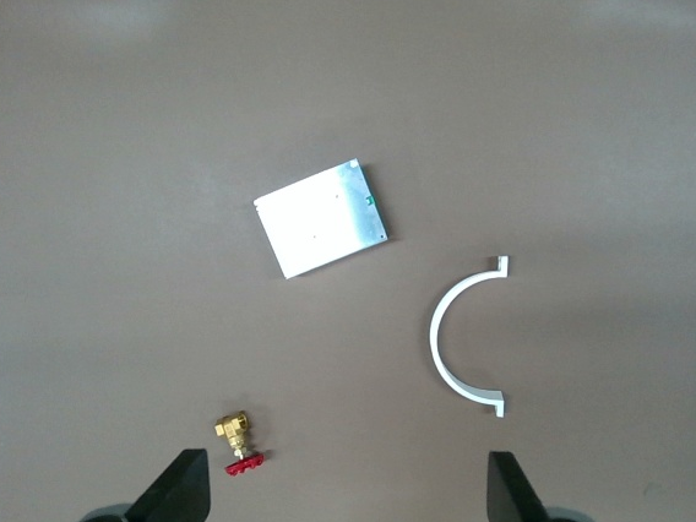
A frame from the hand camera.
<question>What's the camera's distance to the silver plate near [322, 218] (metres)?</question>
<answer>The silver plate near [322, 218] sits about 0.550m away.</answer>
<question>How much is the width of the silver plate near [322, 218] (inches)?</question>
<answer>Best guess: 5.1in.</answer>
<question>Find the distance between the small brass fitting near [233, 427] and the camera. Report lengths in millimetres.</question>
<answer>I'd say 616mm.</answer>
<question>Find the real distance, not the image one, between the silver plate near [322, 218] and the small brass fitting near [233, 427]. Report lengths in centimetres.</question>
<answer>Estimated: 29.5cm.</answer>
